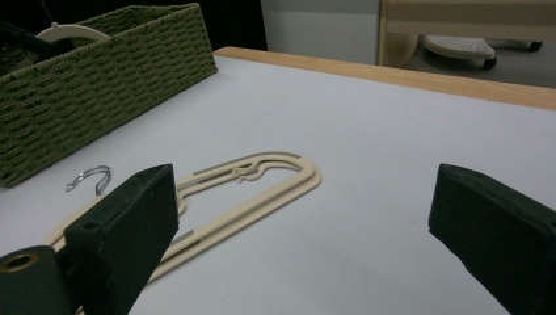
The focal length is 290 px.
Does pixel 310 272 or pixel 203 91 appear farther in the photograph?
pixel 203 91

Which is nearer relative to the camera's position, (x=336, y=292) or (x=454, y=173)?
(x=454, y=173)

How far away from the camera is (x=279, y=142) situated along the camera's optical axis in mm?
347

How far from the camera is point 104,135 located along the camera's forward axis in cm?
43.2

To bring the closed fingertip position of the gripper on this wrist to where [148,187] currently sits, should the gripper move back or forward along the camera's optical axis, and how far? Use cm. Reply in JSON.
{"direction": "back", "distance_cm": 3.5}

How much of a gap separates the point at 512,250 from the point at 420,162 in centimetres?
23.3

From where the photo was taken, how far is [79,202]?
321 millimetres

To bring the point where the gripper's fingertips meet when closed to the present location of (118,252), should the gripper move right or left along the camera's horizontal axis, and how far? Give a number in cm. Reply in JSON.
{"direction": "left", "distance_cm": 4.5}

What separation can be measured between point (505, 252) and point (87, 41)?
2.423ft

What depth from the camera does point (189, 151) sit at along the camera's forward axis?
363 millimetres

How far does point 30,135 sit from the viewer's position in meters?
0.362

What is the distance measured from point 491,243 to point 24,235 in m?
0.392

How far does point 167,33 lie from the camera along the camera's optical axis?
45.4 cm

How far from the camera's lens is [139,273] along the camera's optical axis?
0.072 metres

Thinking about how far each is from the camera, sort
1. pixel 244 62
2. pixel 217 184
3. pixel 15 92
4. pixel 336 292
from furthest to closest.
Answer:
1. pixel 244 62
2. pixel 15 92
3. pixel 217 184
4. pixel 336 292

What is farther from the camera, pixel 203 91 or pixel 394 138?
pixel 203 91

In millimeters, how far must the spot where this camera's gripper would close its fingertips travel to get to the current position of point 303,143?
227

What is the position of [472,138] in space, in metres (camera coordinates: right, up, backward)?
(0.204, 0.020, -0.295)

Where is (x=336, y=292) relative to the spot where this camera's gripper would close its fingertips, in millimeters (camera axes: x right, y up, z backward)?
(33, -88, -87)

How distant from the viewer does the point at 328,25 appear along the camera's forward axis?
1.508m

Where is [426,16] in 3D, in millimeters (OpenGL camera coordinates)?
(658, 620, -1246)

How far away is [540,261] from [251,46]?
1.664m

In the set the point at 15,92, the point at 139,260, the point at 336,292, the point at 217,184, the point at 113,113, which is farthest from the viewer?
the point at 113,113

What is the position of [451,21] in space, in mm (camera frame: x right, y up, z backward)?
(737, 573, -1196)

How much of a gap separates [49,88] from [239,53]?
0.390 meters

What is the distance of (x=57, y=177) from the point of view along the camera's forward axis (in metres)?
0.367

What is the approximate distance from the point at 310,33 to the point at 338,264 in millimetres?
1591
